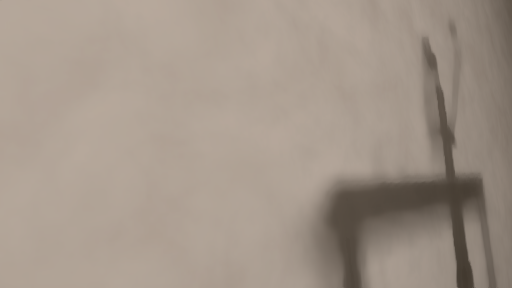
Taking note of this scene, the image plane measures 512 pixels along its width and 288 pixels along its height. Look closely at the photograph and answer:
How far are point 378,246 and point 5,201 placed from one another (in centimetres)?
94.5

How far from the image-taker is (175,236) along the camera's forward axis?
0.634 m

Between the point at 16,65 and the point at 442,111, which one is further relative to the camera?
the point at 442,111

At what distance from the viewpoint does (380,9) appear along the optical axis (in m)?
1.366

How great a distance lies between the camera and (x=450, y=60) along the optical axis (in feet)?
6.196

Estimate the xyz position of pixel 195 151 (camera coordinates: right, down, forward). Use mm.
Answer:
(-107, 13, 689)

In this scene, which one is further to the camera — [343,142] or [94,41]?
[343,142]

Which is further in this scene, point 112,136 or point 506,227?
point 506,227

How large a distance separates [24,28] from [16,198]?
8.76 inches

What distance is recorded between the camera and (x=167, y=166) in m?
0.642

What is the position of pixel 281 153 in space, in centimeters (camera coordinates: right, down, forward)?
(5.6, 2.1, 86.0)

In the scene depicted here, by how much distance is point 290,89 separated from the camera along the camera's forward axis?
0.918 m

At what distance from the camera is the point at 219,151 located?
729 mm

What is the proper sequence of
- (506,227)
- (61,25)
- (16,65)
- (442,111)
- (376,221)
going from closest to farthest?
(16,65) → (61,25) → (376,221) → (442,111) → (506,227)

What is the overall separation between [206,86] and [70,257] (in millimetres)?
369

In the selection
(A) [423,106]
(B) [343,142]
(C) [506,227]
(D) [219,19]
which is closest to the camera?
(D) [219,19]

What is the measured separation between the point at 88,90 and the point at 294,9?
596mm

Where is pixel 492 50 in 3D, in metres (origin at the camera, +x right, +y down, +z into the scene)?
(1.596, -0.631, 2.625)

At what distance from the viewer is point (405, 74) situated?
1.447 metres

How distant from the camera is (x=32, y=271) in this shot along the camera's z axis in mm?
480

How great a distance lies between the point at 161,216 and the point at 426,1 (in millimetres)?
1641

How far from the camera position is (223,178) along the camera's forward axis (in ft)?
2.385

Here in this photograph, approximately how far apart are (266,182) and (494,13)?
2.879 meters
